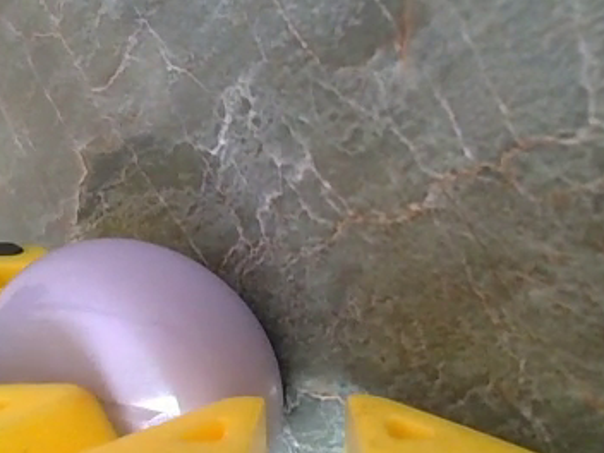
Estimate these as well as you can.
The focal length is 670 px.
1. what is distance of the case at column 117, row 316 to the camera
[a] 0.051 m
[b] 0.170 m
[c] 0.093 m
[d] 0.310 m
[c] 0.093 m
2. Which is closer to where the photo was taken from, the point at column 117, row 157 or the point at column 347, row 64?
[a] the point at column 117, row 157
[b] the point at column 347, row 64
[b] the point at column 347, row 64
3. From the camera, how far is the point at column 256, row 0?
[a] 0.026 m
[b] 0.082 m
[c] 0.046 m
[b] 0.082 m
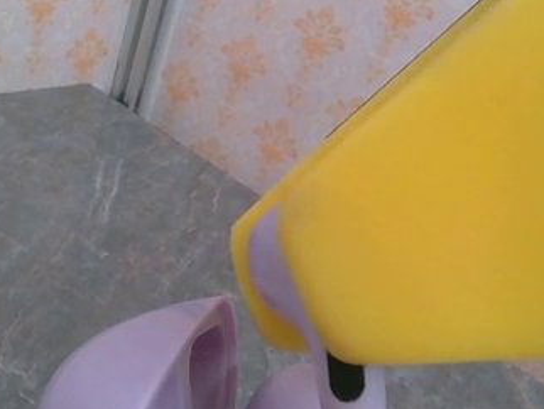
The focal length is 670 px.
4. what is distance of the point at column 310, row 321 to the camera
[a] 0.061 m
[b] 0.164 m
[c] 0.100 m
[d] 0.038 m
[a] 0.061 m
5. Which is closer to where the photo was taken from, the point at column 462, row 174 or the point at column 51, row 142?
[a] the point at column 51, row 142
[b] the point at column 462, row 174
[b] the point at column 462, row 174
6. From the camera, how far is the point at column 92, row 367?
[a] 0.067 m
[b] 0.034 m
[a] 0.067 m
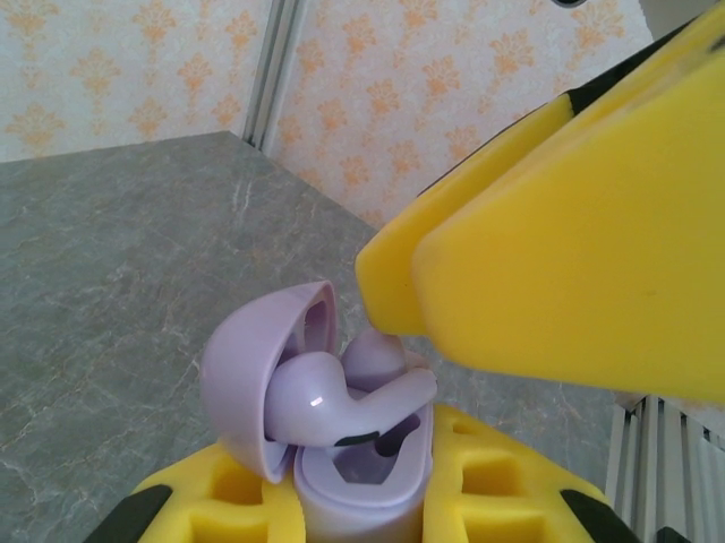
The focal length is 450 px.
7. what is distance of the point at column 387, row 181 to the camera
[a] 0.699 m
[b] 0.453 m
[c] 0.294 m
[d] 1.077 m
[a] 0.699 m
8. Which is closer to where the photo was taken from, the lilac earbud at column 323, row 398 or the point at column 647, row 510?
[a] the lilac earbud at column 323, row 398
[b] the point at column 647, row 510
[a] the lilac earbud at column 323, row 398
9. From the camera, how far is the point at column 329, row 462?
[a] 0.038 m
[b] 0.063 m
[b] 0.063 m
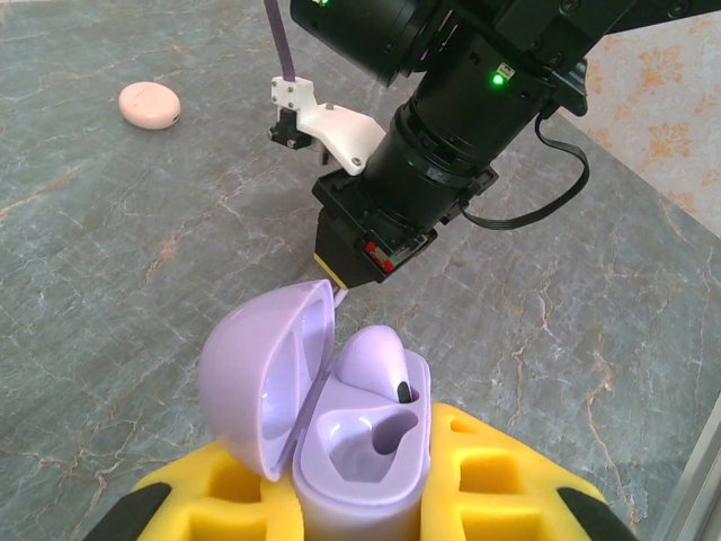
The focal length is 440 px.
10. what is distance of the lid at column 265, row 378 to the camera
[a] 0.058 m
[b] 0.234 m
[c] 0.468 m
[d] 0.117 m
[a] 0.058 m
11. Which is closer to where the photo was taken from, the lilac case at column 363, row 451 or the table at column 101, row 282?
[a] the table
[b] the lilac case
[b] the lilac case
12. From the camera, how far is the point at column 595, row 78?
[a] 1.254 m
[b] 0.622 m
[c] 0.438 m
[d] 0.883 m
[b] 0.622 m
